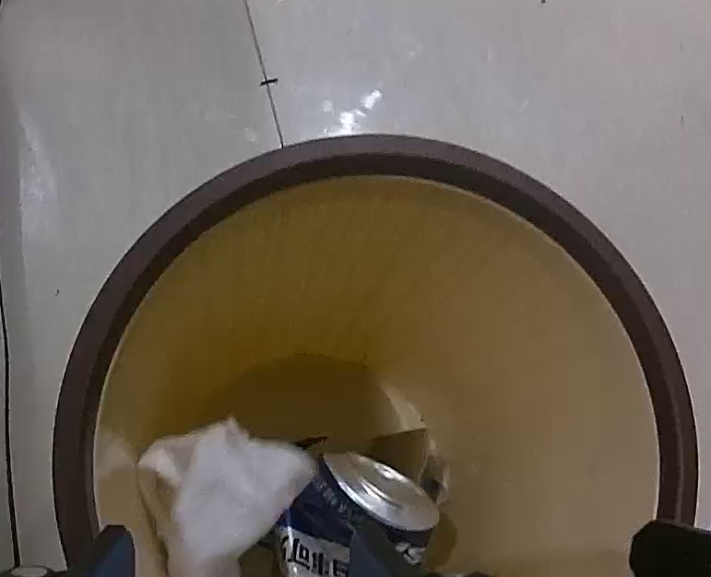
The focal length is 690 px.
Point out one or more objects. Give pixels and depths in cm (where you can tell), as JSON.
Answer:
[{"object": "dented blue soda can", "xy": [332, 573]}, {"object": "crumpled white tissue", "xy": [221, 523]}, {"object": "round bin", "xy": [664, 373], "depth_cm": 26.5}]

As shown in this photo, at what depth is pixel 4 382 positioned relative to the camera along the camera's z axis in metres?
0.451

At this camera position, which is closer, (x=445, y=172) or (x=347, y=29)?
(x=445, y=172)

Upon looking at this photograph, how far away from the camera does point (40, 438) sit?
44.4 centimetres

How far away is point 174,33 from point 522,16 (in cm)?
34.9

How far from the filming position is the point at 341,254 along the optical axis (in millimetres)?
327

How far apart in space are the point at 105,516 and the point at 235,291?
0.133 meters

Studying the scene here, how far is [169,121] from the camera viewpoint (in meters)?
0.546

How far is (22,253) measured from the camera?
0.486 meters

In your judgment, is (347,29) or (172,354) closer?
(172,354)

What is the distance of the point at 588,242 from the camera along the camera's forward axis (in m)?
0.274

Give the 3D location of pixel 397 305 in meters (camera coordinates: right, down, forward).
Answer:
(0.024, 0.009, 0.389)

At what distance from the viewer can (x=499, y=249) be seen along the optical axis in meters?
0.304

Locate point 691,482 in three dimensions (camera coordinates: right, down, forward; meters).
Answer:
(0.142, 0.074, 0.254)

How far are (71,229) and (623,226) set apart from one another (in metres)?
0.478

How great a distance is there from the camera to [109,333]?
0.727 ft

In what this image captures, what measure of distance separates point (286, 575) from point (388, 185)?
0.180 m

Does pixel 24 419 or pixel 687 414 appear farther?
pixel 24 419
